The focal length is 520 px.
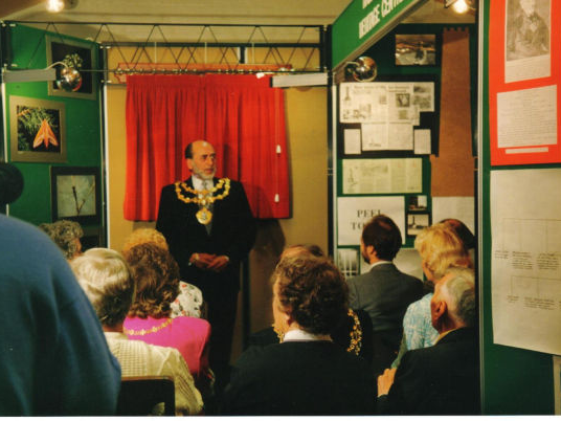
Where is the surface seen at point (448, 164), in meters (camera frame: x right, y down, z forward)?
(1.11, -0.30, 3.38)

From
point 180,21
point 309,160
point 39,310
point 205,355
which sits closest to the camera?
point 39,310

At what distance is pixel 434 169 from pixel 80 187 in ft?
7.62

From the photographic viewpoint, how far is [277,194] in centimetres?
380

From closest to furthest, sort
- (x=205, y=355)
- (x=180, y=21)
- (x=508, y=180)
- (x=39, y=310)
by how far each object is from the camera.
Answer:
(x=39, y=310) → (x=508, y=180) → (x=205, y=355) → (x=180, y=21)

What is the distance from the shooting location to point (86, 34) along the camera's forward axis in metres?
3.39

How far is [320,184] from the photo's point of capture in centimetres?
395

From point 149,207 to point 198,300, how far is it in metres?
1.48

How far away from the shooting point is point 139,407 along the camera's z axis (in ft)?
3.97

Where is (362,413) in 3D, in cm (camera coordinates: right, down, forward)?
(22, 54, 137)

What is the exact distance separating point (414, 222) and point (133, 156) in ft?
6.46

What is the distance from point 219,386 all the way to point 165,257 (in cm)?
176

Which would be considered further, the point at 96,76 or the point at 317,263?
the point at 96,76

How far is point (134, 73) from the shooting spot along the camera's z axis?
11.6 ft

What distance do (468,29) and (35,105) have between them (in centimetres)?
274

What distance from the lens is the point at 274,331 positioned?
5.69 ft

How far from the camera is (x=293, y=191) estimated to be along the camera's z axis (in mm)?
3928

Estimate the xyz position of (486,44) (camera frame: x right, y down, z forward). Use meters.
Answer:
(0.54, -0.44, 1.35)

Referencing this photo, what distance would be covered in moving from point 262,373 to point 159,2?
282 centimetres

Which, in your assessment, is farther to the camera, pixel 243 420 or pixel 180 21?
pixel 180 21

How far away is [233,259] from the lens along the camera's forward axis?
139 inches

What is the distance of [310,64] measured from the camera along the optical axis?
3.78 m

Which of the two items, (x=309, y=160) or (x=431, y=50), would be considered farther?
(x=309, y=160)
